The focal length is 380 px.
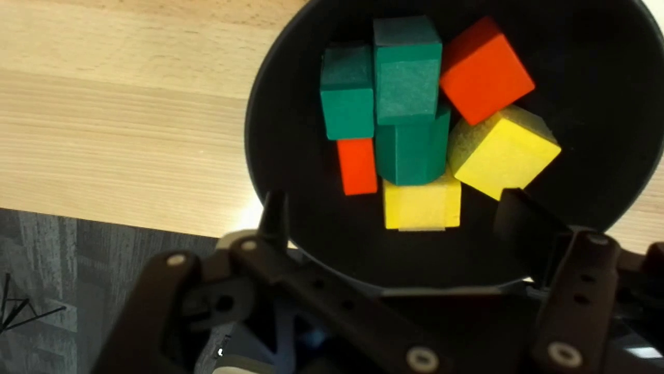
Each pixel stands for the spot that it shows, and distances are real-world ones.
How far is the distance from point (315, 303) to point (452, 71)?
128mm

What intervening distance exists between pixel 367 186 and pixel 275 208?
8.3cm

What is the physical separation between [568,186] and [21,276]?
2.184m

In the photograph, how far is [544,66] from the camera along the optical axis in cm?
18.1

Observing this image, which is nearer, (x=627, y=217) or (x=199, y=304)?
(x=199, y=304)

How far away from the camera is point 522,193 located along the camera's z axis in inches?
5.92

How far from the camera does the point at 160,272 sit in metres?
0.099

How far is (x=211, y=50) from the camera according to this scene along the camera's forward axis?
219 mm

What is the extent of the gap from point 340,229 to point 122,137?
6.68 inches

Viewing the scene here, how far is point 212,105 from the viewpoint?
0.786ft

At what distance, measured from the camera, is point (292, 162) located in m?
0.200

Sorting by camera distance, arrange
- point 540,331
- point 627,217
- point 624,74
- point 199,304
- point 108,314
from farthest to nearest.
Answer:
1. point 108,314
2. point 627,217
3. point 624,74
4. point 199,304
5. point 540,331

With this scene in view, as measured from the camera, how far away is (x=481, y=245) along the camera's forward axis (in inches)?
8.07

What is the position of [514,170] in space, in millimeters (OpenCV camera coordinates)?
(87, -9, 182)

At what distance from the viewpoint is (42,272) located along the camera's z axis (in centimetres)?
167.7

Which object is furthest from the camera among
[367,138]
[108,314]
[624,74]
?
[108,314]

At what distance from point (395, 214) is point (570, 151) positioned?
9.1cm

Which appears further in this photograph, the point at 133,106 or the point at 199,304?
the point at 133,106

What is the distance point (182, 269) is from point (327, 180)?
4.88 inches

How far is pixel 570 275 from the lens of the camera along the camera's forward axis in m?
0.091

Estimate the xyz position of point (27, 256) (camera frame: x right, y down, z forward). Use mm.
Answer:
(-1303, 288, 1627)

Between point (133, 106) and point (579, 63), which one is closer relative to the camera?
point (579, 63)

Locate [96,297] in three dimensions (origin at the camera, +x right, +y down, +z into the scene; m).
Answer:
(-1.069, 0.491, 1.724)
